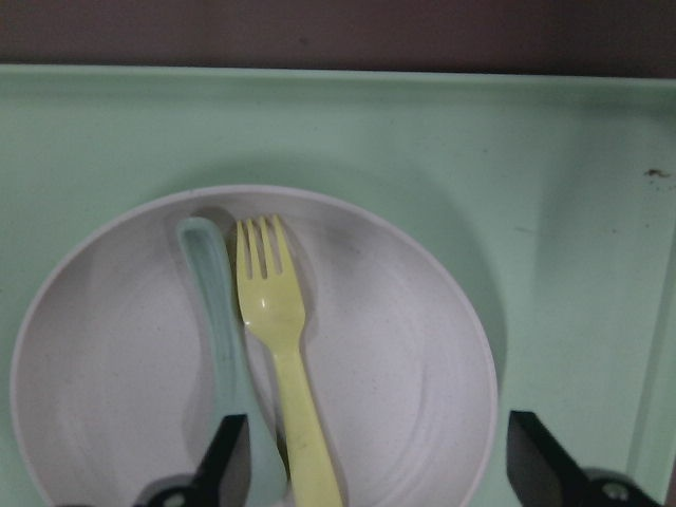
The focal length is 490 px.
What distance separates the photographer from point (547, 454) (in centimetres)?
11.5

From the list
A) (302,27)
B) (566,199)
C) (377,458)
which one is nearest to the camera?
(302,27)

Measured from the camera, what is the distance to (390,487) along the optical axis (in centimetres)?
23.9

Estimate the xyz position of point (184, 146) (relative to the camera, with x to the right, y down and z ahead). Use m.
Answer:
(-0.062, -0.044, 0.197)

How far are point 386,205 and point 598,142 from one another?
0.092 metres

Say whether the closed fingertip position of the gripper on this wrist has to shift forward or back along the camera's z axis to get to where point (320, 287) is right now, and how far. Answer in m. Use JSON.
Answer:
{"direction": "forward", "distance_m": 0.054}

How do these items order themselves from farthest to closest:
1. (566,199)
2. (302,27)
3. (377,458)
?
(377,458) → (566,199) → (302,27)

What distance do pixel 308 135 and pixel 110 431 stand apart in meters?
0.161

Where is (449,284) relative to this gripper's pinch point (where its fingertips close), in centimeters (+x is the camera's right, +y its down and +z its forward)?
(3.1, -4.6, 3.2)

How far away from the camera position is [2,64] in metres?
0.183

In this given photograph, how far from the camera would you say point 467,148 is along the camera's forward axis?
0.666 feet

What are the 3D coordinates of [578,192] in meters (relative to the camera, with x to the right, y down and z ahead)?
(0.103, -0.027, 0.210)

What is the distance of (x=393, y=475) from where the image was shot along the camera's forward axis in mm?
238

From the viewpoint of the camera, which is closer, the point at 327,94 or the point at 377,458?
the point at 327,94

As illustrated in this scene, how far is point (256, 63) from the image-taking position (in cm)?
19.0

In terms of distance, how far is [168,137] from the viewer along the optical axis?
0.195 meters

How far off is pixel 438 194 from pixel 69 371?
0.175 metres

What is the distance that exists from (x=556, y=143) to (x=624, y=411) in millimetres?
136

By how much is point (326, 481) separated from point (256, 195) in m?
0.136

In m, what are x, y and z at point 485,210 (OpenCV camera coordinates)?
(0.063, -0.019, 0.210)

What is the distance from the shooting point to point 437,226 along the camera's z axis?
211mm

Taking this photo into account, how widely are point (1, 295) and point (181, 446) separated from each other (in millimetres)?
103

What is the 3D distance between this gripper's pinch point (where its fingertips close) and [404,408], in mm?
73

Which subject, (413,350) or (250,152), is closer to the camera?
(250,152)

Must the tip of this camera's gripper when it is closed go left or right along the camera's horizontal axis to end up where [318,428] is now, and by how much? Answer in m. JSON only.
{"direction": "left", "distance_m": 0.022}

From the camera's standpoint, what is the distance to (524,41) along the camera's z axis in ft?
0.631
